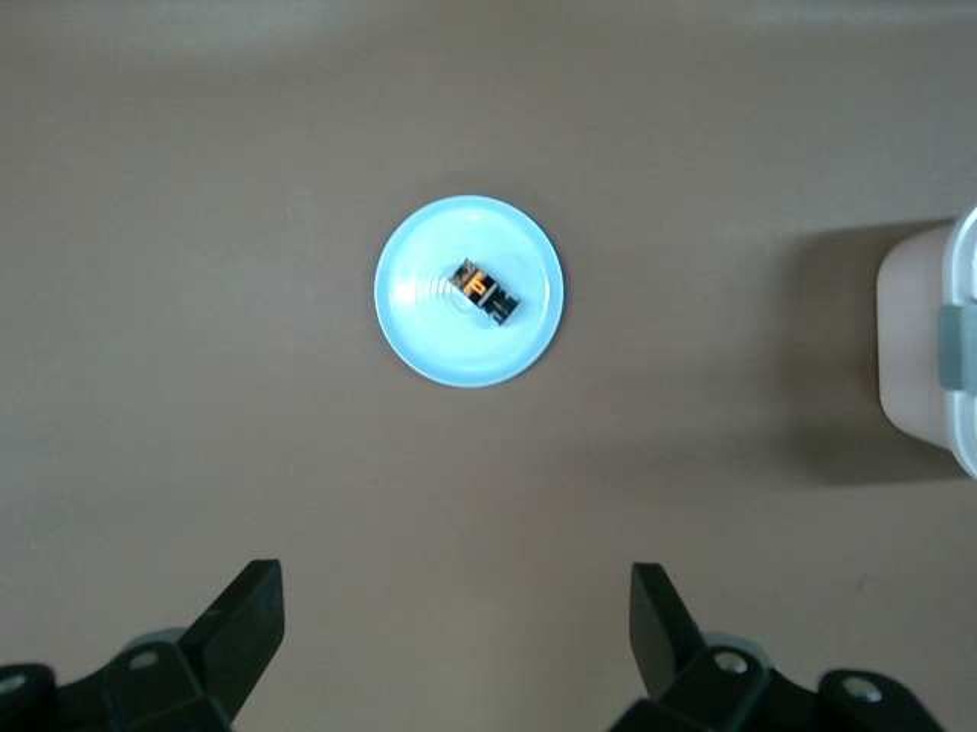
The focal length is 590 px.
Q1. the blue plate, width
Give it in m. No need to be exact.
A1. Approximately 0.19 meters.

